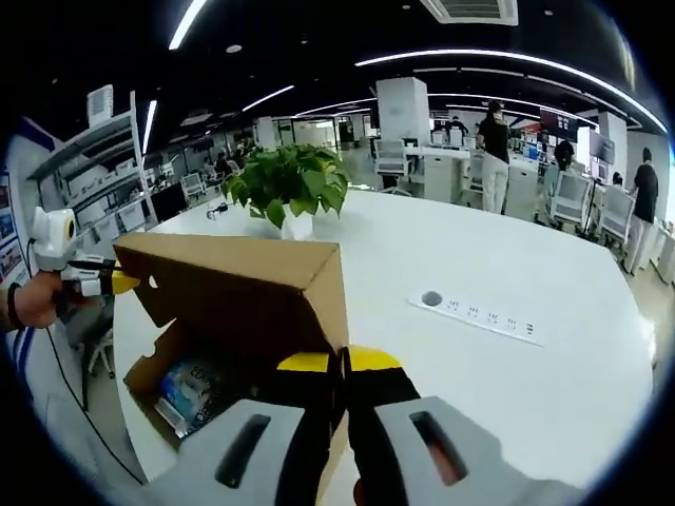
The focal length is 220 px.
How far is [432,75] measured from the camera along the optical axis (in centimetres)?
371.2

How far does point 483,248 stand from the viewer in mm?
517

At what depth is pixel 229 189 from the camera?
1.878 feet

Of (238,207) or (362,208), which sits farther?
(238,207)

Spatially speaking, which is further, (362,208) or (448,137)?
(448,137)

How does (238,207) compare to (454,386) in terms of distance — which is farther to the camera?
(238,207)

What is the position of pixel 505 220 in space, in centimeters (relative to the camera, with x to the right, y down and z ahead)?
(61.5, -10.5, 64.5)

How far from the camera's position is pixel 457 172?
2.638 meters

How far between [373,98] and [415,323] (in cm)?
604.9

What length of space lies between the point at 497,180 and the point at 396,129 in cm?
353.1

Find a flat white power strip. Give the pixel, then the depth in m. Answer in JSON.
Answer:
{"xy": [481, 316], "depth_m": 0.328}

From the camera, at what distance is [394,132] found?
15.529 ft

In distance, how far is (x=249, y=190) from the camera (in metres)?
0.550

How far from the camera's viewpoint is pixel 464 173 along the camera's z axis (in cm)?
269.6

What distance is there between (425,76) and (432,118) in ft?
4.314

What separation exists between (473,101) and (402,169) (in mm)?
3989

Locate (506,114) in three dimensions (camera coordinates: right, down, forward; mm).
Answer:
(4374, -3513, 3706)

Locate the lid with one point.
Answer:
(243, 290)

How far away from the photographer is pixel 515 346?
0.833 feet
